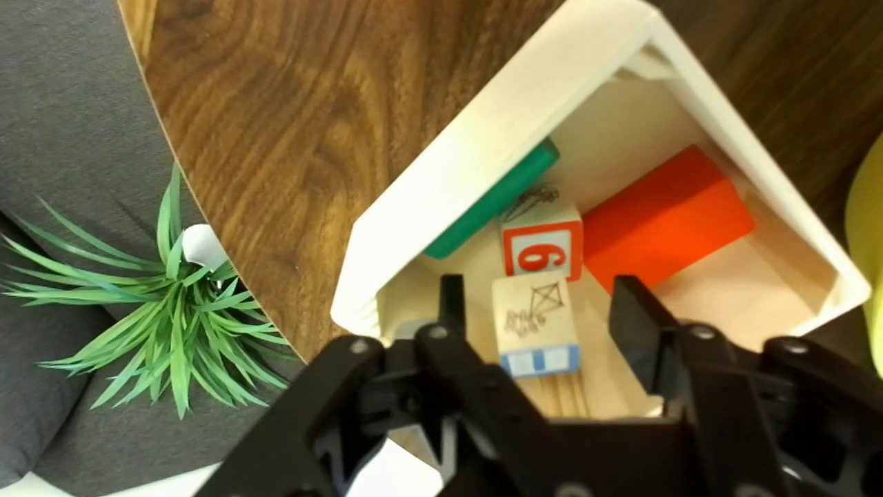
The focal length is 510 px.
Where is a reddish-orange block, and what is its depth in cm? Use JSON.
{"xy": [676, 216], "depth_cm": 18.3}
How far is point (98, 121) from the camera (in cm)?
84.5
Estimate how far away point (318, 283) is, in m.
0.244
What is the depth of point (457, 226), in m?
0.193
